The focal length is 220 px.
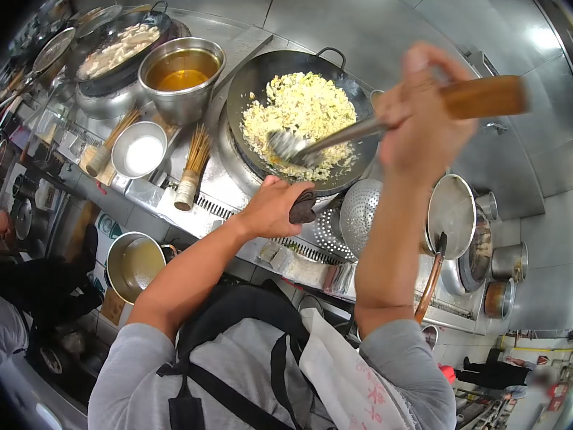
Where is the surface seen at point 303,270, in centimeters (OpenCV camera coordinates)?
(4.7, 16.0, 61.6)

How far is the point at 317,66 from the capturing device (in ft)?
1.968

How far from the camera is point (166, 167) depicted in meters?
0.628

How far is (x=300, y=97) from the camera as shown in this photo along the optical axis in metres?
0.622

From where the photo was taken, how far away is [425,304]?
0.522 meters

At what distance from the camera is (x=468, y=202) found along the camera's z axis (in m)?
0.623

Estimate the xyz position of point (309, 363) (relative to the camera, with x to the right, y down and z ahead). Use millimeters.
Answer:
(21, 146, 182)

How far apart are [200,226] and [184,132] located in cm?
35.3

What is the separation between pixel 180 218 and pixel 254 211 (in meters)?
0.290

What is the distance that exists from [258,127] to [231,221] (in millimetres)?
293

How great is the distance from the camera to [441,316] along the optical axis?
75.2 centimetres

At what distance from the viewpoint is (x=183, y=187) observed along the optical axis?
0.533m

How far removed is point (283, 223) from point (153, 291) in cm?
25.4

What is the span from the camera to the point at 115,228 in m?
1.150

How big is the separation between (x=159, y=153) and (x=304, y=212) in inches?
17.56

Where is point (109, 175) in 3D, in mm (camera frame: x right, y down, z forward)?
(-545, -124, 506)

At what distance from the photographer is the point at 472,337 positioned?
1737 millimetres
